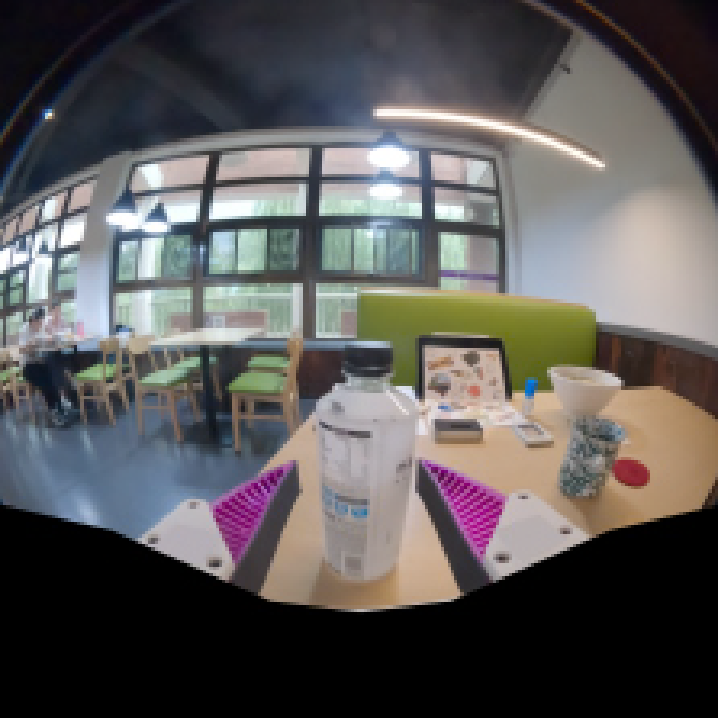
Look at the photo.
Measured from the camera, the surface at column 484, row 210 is 2963 millimetres away.
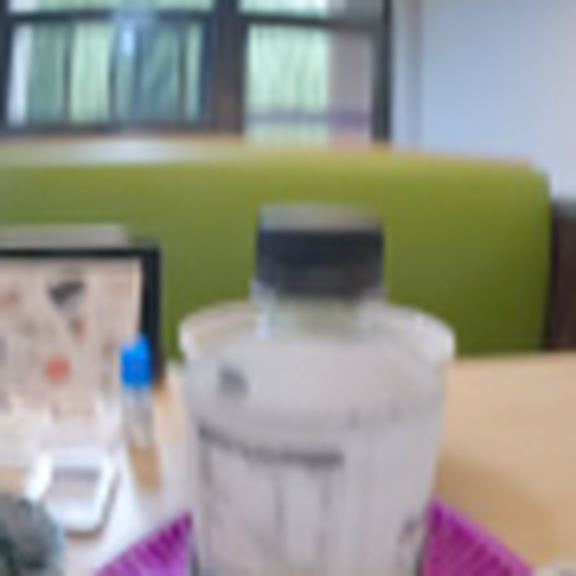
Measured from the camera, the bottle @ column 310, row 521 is 103 millimetres away.
